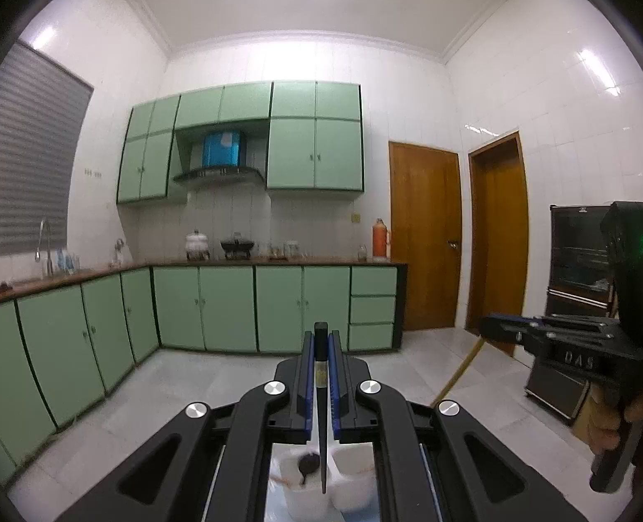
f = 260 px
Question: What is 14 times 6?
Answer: 14 times 6 is 84.

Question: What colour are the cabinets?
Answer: The cabinets are light green.

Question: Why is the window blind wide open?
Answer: The window blind is not open; it is lowered over the window.

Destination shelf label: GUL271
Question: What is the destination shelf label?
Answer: GUL271

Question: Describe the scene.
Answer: This is a kitchen with cabinets along two walls, a range hood over the stove and a sink by a window with a closed blind. Two wooden doors stand on the right, and the walls and floor are tiled. A black gripper reaches in from the bottom, near a white container.

Question: Say the depth of the black spoon at (309, 463). Tell me briefly.
Answer: Estimated at 0.29 metres.

